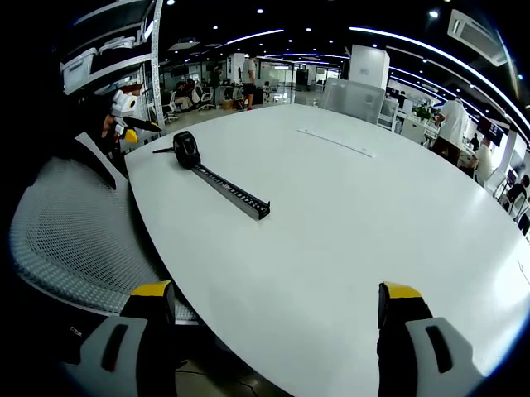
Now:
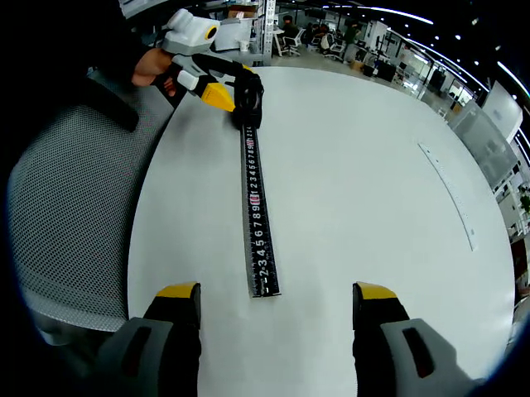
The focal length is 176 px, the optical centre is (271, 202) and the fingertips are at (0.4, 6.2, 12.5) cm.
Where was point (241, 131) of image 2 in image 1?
[193, 169]
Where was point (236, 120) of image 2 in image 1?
[184, 164]
